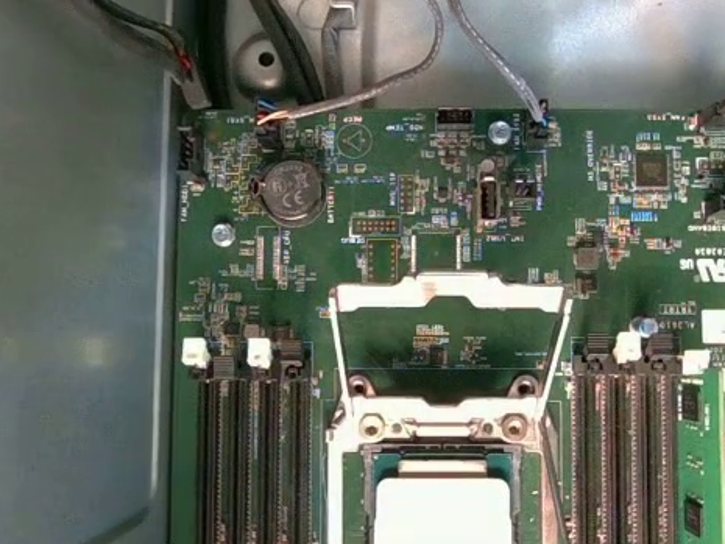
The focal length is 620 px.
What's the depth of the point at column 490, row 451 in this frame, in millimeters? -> 193 millimeters
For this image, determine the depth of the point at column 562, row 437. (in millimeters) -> 196 millimeters
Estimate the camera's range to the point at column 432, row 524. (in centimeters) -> 18.8 centimeters
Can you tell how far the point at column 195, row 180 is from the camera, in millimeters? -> 219 millimeters
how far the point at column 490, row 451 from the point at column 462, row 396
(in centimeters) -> 2.0 centimeters
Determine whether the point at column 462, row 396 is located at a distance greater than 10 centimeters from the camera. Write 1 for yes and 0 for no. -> 1
